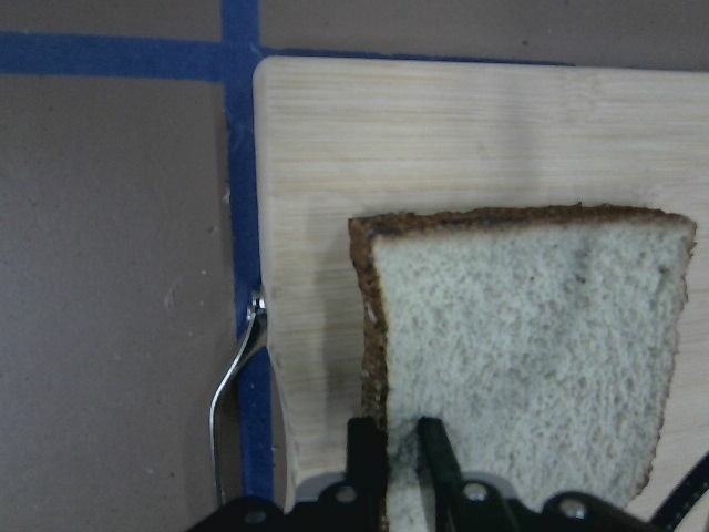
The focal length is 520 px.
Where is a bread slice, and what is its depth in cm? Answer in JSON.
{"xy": [521, 326], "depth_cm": 14.4}
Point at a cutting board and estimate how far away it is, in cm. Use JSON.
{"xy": [360, 137], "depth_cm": 14.0}
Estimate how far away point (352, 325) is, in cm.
14.8
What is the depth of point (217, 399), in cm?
15.6
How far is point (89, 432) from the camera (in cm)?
14.9
